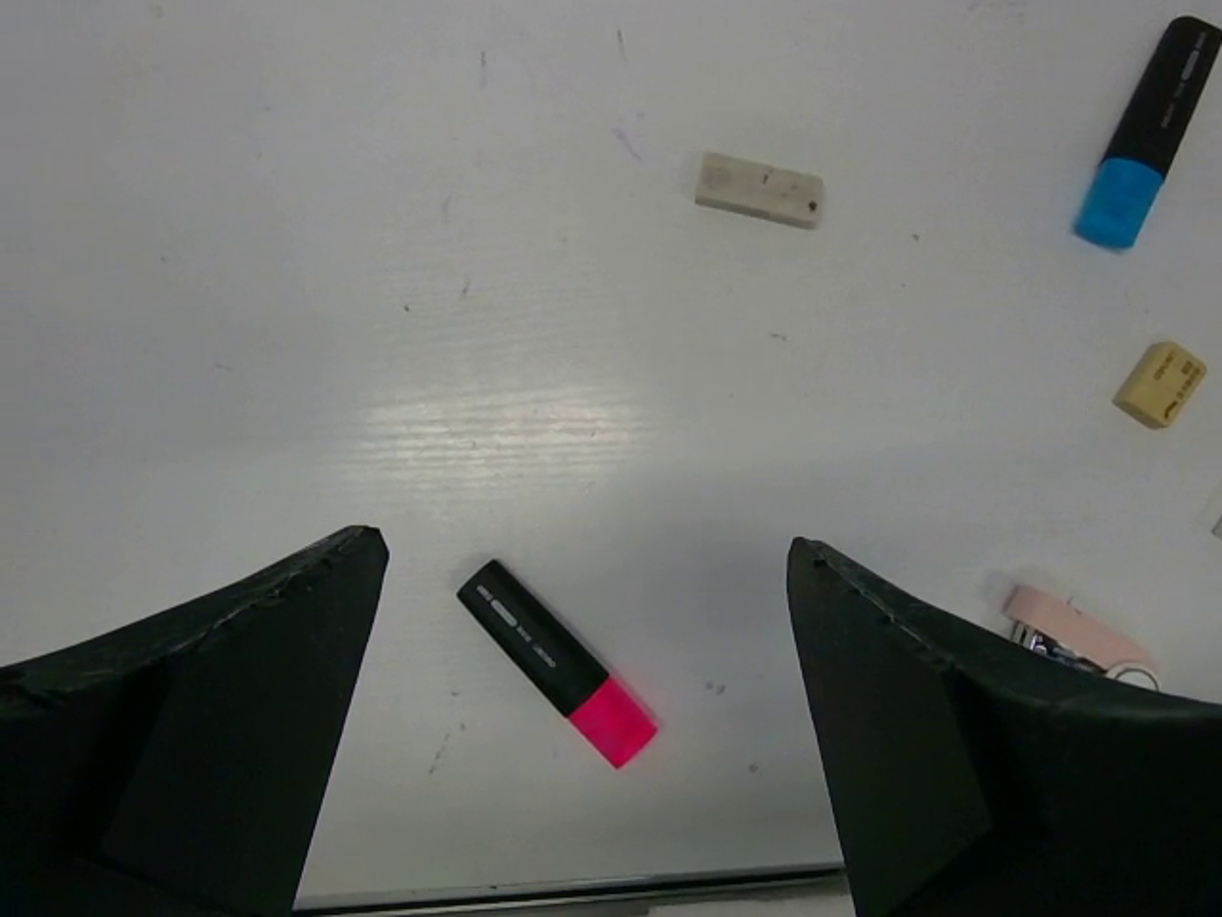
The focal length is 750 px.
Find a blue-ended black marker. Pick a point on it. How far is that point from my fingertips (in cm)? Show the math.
Where the fingertips would meet: pixel (580, 549), depth ≈ 14.9 cm
Blue-ended black marker: pixel (1138, 157), depth ≈ 32.2 cm
Ahead = object depth - fingertip depth = 32.2 - 14.9 = 17.3 cm
Right of the fingertips ≈ 23.5 cm
Down from the fingertips ≈ -15.0 cm
Straight-line distance = √(ahead² + right² + down²) = √(17.3² + 23.5² + (-15.0)²) = 32.8 cm
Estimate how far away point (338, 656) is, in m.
0.129
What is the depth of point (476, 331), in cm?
33.9
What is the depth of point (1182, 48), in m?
0.326
